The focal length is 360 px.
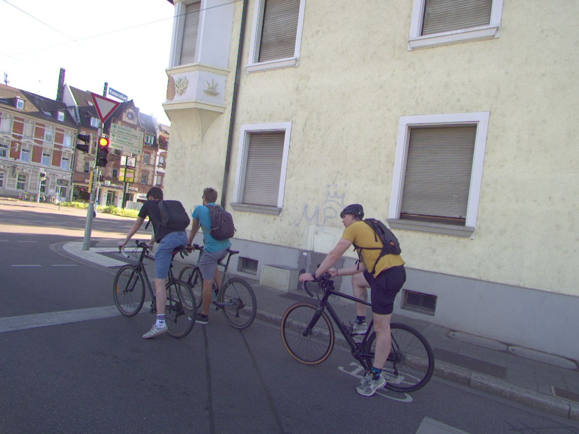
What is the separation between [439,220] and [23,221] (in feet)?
58.5

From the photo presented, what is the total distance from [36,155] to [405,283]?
61363 mm

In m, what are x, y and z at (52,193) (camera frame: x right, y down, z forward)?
(-34.70, -3.26, 53.82)

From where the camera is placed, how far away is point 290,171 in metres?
8.11

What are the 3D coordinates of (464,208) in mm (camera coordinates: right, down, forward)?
(3091, -149, 6209)

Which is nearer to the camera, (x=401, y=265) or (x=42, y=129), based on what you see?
(x=401, y=265)

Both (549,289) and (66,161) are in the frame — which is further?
(66,161)

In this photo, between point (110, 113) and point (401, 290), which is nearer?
point (401, 290)

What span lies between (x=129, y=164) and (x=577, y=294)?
3521 cm

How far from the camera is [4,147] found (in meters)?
49.5

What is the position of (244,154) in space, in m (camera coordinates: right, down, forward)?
(-1.10, -1.48, 8.97)

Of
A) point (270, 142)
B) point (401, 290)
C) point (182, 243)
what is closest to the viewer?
point (401, 290)

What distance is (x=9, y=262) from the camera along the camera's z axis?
7564 millimetres

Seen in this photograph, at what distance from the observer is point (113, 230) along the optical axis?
18.7 metres

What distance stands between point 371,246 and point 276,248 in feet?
15.5

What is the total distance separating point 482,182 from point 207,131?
22.3ft

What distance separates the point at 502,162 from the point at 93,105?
10.0 m

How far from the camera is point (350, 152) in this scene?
24.1ft

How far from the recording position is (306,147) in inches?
311

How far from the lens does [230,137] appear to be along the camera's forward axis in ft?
29.6

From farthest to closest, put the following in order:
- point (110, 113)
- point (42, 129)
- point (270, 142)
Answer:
point (42, 129) > point (110, 113) > point (270, 142)

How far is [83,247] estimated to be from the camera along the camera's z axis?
36.1 ft

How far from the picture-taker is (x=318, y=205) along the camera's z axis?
25.1 feet
